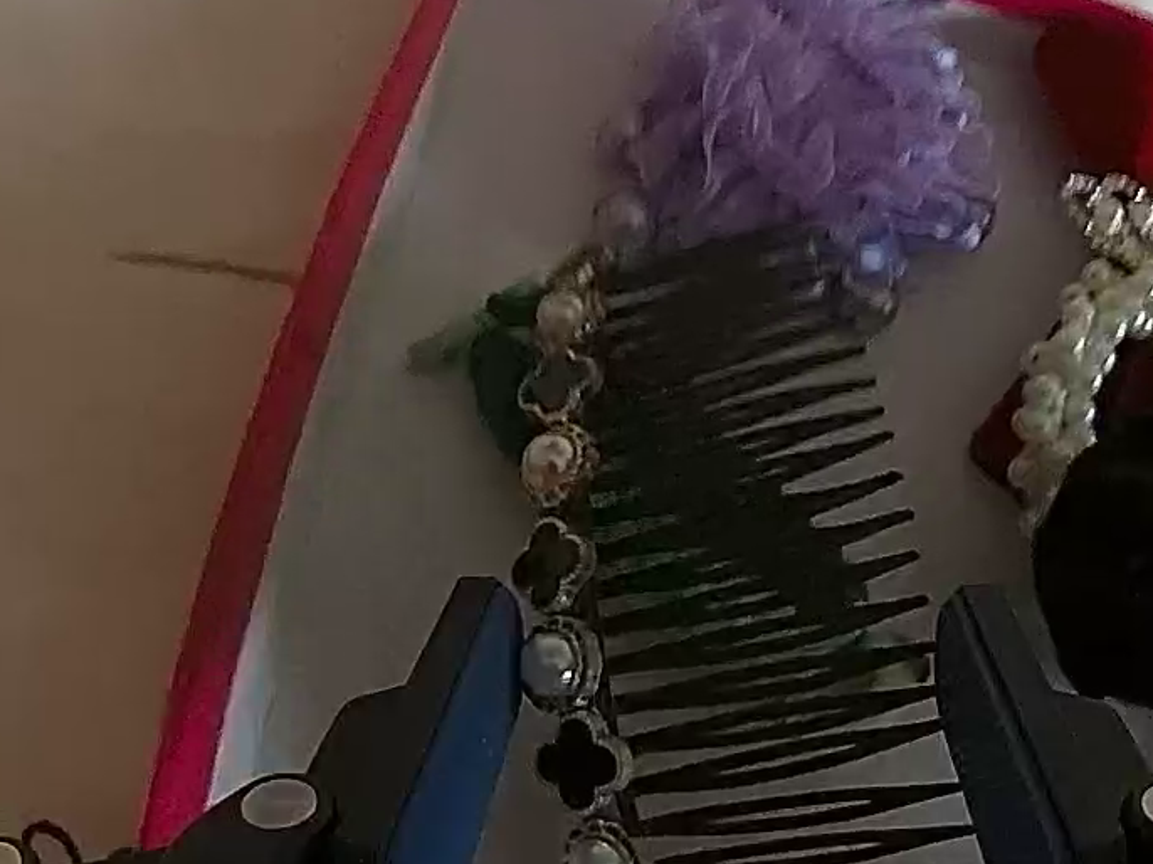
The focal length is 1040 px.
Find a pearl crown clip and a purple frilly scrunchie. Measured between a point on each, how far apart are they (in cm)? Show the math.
Pearl crown clip: at (1148, 315), depth ≈ 18.1 cm
Purple frilly scrunchie: at (797, 101), depth ≈ 18.0 cm
Difference across the image ≈ 7.5 cm
Depth difference = 18.1 - 18.0 = 0.1 cm
Total distance = √(difference across the image² + depth difference²) = √(7.5² + 0.1²) = 7.5 cm
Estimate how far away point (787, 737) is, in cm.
12.4
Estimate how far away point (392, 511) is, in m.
0.149
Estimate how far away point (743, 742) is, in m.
0.123
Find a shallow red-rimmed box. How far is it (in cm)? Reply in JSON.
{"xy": [301, 345], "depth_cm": 13.5}
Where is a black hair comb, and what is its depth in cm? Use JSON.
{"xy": [775, 649], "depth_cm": 12.9}
